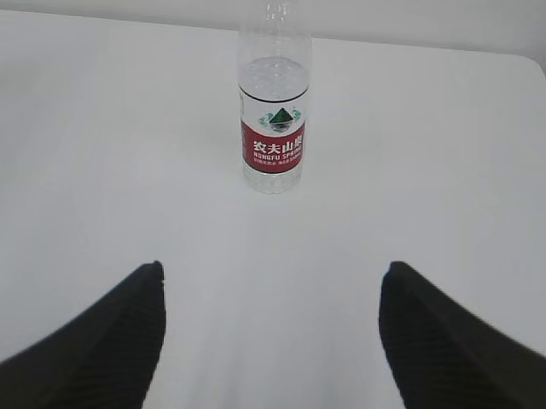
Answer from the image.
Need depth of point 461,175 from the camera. 47.1 cm
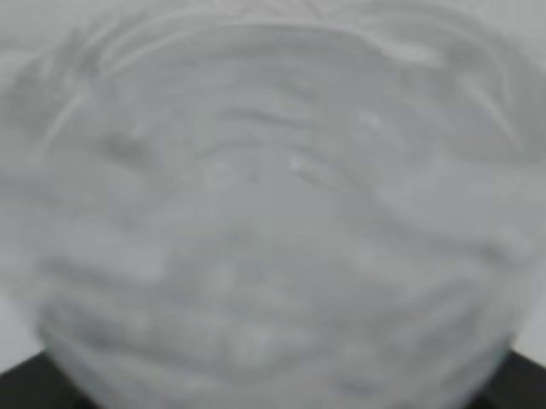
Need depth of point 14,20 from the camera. 37.8 cm
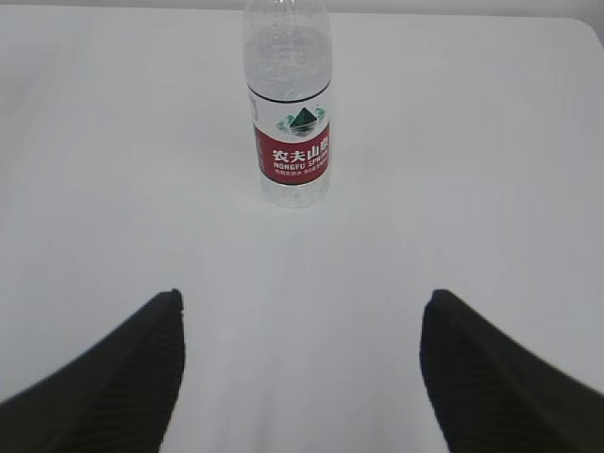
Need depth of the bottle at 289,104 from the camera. 34.0 cm
